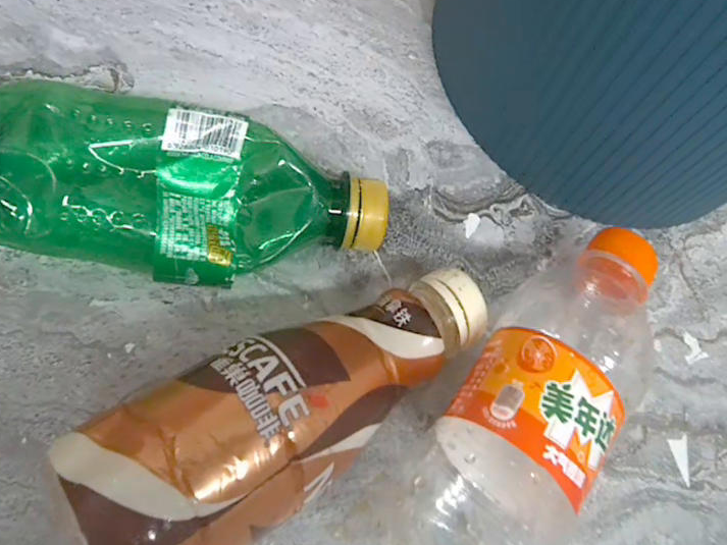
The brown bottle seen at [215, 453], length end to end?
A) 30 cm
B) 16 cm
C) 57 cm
B
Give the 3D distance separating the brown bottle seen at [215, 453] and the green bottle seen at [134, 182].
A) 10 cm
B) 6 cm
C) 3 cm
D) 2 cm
A
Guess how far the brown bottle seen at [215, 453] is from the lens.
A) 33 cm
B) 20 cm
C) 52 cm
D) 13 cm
B
